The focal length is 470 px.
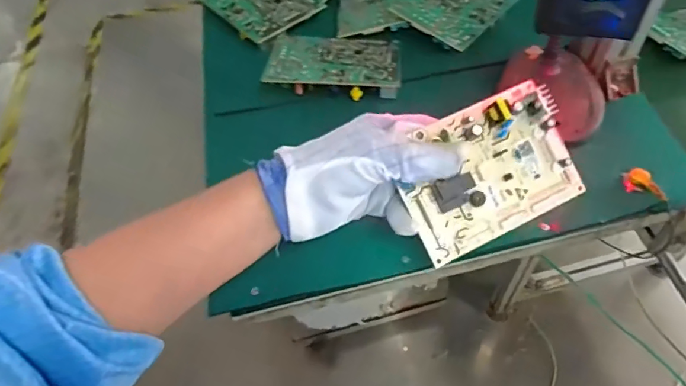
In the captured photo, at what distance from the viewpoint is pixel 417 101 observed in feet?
1.645

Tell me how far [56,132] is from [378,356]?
1179 mm

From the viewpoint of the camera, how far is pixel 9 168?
59.61 inches

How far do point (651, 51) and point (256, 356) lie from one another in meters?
0.974

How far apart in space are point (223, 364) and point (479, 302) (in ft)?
1.937

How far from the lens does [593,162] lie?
466 millimetres

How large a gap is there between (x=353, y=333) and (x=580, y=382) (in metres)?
0.541

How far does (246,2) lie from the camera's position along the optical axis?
584mm

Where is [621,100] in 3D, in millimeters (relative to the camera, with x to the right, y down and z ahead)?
(293, -97, 464)

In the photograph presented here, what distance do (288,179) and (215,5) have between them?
1.126 feet

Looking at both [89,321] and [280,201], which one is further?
[280,201]

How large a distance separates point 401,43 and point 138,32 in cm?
163.6

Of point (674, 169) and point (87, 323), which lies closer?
point (87, 323)

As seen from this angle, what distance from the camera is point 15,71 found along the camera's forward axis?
1.830m

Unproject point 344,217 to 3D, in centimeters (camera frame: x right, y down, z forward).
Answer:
(0.3, 1.8, 34.4)

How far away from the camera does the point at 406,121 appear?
0.356 meters

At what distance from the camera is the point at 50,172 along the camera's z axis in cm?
150.5

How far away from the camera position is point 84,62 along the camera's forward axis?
5.831 feet

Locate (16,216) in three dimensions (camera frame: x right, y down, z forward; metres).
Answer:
(-0.926, 0.069, 1.501)

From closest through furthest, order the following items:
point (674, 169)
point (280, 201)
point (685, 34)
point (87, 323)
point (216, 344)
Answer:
point (87, 323) → point (280, 201) → point (674, 169) → point (685, 34) → point (216, 344)

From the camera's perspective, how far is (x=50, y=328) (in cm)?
26.6

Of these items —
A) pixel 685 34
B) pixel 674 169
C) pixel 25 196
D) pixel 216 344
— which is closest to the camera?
pixel 674 169

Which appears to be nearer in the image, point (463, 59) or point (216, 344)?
point (463, 59)
